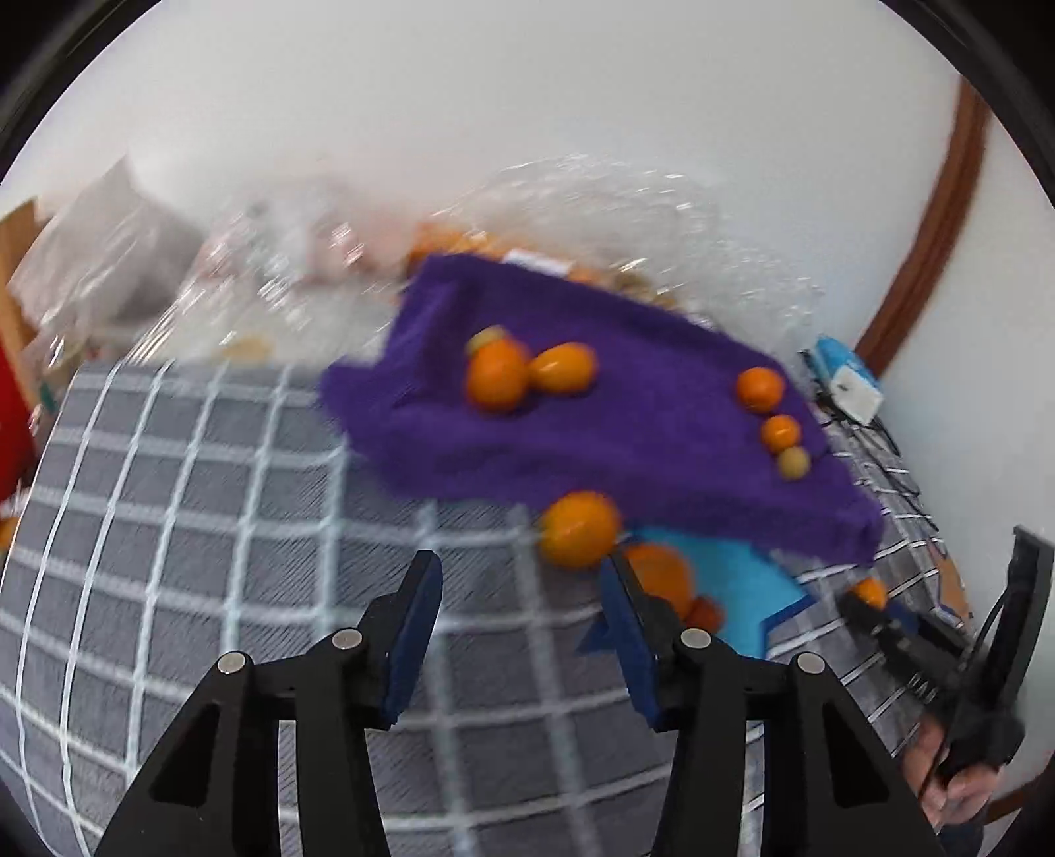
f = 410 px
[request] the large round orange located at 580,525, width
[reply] Approximately 3 cm.
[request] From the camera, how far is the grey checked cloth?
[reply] Approximately 14 cm.
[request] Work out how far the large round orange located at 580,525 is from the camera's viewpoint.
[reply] Approximately 17 cm.
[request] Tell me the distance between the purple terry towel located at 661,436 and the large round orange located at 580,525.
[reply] Approximately 12 cm.
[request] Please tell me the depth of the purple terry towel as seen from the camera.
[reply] Approximately 26 cm.
